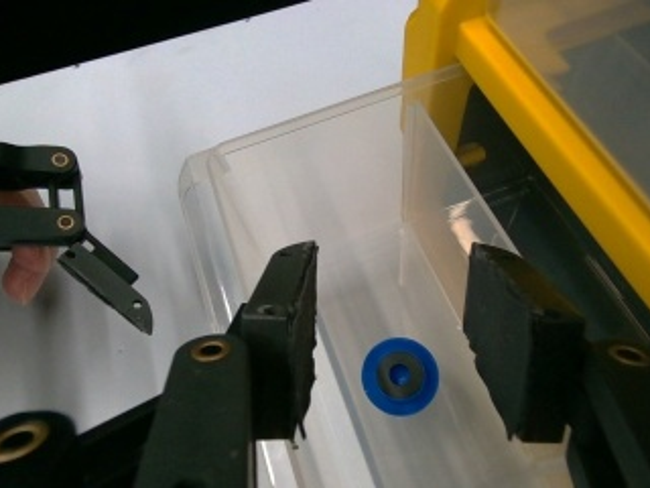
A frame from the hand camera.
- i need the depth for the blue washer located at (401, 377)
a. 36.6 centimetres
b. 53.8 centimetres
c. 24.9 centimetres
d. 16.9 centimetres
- d. 16.9 centimetres
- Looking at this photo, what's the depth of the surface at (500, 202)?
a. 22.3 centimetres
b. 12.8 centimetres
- a. 22.3 centimetres
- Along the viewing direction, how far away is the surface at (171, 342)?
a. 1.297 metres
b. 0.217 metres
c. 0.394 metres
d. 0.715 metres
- b. 0.217 metres
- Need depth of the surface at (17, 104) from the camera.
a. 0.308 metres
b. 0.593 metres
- a. 0.308 metres
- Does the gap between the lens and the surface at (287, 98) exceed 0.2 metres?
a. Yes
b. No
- a. Yes
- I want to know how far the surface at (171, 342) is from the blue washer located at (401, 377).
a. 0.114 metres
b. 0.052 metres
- a. 0.114 metres
